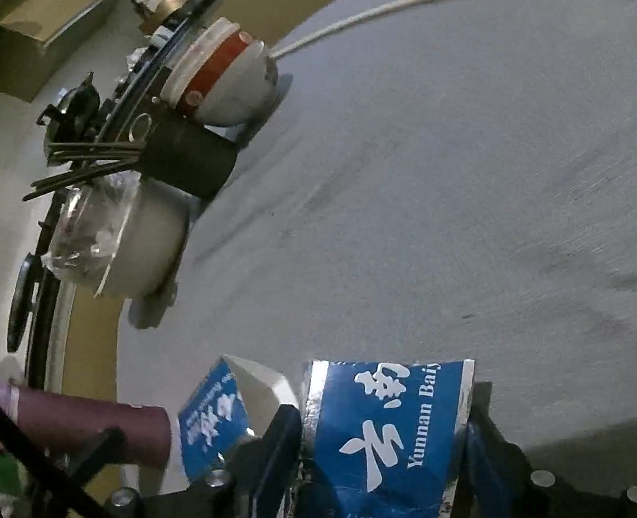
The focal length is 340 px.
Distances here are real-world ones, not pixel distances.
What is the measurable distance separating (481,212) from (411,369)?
0.262 ft

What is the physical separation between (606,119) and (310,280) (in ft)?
0.60

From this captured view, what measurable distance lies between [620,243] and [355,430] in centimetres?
12.1

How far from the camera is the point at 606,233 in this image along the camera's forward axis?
0.10m

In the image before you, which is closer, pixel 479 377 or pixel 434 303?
pixel 479 377

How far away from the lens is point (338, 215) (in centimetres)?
20.4

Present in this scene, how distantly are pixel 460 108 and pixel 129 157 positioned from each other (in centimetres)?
31.3

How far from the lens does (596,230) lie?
3.96 inches

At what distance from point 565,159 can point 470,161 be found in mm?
48

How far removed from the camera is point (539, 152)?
129 mm

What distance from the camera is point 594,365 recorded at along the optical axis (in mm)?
85

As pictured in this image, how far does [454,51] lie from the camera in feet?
0.63

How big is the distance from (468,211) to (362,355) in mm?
84

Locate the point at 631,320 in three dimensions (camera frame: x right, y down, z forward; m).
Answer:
(0.107, 0.016, 0.081)

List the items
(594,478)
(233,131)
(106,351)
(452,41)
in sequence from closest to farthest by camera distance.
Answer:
(594,478)
(452,41)
(233,131)
(106,351)

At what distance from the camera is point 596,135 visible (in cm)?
11.0

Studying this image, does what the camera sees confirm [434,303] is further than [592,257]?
Yes

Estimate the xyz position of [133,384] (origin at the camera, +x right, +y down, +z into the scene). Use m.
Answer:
(-0.254, 0.151, 0.389)

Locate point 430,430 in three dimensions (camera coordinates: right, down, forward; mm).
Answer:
(34, 53, 94)

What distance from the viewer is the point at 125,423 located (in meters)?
0.25

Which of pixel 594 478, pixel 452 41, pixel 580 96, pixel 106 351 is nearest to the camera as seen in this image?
pixel 594 478

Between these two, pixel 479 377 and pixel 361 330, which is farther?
pixel 361 330

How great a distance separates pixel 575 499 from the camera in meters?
0.05
